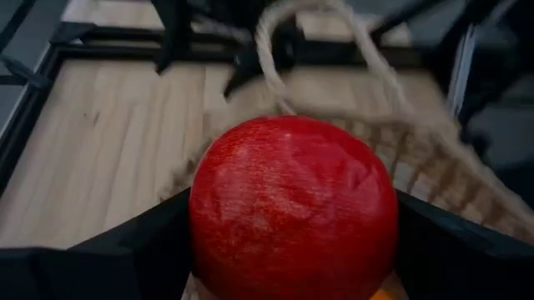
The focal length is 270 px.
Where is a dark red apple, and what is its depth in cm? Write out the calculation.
Pixel: (294, 200)
Endpoints: (190, 207), (397, 208)
Size in pixels = sqrt((397 - 190)**2 + (208 - 207)**2) = 207 px
True size ~ 6.5 cm
Distance = focal length * true size / size in pixels = 270 * 6.5 / 207 = 8.5 cm
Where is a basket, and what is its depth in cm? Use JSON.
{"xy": [497, 207], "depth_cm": 16.8}
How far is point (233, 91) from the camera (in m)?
0.300
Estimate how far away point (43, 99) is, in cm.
41.5
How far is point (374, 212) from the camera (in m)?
0.082
